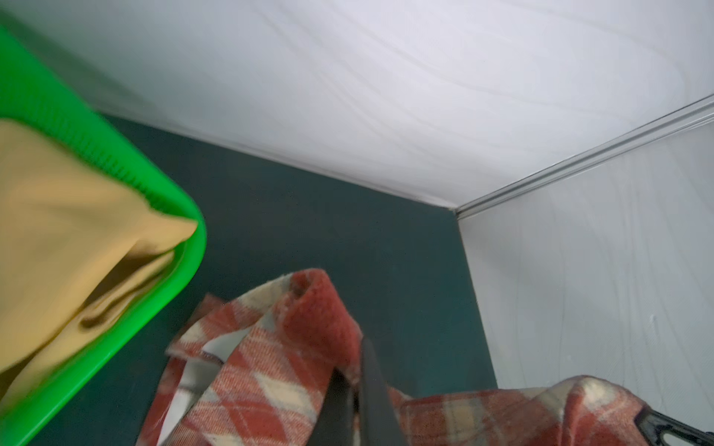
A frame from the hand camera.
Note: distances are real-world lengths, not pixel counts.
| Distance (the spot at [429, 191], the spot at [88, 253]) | 0.600 metres |
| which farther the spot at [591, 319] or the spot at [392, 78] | the spot at [591, 319] |
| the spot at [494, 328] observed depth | 0.645 metres |
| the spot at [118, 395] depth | 0.262 metres |
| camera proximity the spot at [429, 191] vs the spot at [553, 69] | the spot at [553, 69] |
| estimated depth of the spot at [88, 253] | 0.212 metres |
